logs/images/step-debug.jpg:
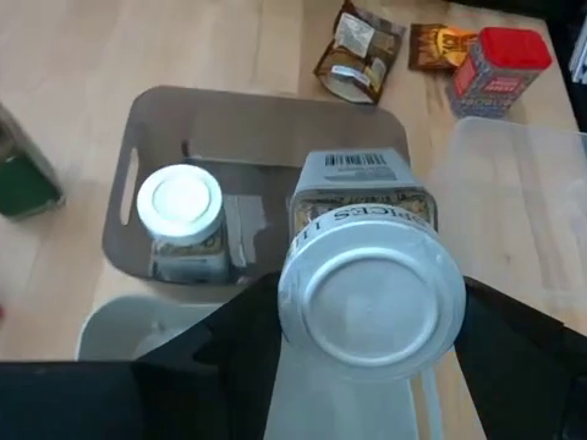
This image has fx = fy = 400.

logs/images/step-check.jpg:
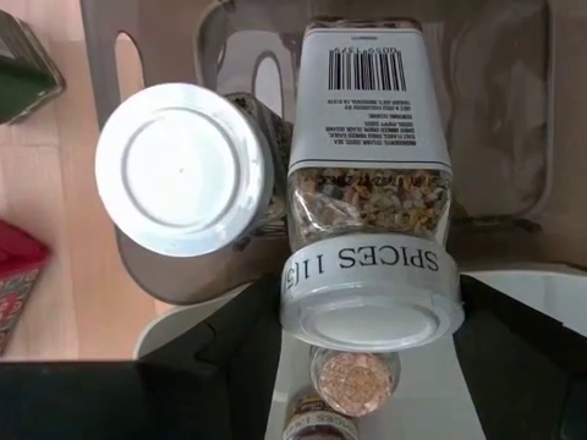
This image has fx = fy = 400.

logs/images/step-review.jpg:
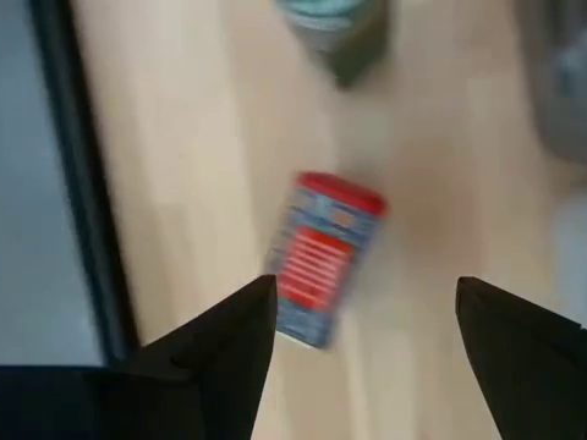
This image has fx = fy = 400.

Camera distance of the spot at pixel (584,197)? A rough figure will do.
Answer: About 22 centimetres
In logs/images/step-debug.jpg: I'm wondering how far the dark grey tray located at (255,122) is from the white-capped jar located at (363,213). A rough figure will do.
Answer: About 31 centimetres
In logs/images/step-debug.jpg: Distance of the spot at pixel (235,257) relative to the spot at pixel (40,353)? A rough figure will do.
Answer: About 15 centimetres
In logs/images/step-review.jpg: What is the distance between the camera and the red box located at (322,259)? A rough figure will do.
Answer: About 19 centimetres
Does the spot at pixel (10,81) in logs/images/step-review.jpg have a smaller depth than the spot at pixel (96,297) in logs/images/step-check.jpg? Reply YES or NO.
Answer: NO
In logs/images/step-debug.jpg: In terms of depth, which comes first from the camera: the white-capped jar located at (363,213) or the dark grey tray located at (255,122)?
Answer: The white-capped jar
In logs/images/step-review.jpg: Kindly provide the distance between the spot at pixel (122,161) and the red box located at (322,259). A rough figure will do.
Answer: About 17 centimetres
